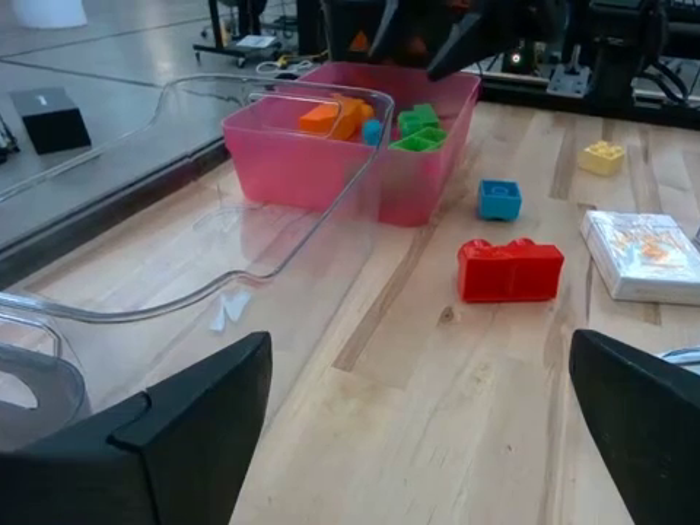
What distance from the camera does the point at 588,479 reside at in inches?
7.99

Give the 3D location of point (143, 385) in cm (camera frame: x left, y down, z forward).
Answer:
(10.8, 6.5, 25.4)

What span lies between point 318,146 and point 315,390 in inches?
7.52

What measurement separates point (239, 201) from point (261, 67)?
353.5 cm

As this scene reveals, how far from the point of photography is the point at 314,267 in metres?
0.34

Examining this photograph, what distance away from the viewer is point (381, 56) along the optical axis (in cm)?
44.0

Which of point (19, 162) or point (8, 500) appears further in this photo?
point (19, 162)

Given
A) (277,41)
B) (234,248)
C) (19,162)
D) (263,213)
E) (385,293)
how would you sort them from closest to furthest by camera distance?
(385,293)
(234,248)
(263,213)
(19,162)
(277,41)

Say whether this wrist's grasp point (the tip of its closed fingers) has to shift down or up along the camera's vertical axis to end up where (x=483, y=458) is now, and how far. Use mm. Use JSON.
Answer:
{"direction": "down", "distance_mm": 71}

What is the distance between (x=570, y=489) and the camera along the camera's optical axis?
0.20m

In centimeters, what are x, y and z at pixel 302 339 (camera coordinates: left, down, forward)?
(2.7, 4.5, 28.0)

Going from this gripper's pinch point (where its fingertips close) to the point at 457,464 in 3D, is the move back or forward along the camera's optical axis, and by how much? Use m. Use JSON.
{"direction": "forward", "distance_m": 0.103}

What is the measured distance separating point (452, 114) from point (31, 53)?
4.39 meters

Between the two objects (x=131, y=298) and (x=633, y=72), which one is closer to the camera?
(x=131, y=298)

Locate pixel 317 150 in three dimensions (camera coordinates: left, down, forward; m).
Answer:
(0.024, -0.085, 0.365)

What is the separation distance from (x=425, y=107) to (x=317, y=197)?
0.22 metres

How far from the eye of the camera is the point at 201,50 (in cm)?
381.5

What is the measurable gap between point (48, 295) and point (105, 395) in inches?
4.52

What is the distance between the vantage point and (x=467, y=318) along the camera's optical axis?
292 mm

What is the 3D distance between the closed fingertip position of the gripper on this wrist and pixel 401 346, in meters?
0.17

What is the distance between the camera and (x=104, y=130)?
2.74 meters

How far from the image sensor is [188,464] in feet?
0.23

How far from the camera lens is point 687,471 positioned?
0.221 feet

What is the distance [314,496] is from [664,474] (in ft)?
0.53

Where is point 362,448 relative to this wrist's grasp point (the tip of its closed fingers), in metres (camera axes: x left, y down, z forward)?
(0.012, 0.067, 0.112)

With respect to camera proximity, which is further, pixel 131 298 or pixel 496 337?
pixel 131 298

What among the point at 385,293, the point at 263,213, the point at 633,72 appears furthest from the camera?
the point at 633,72
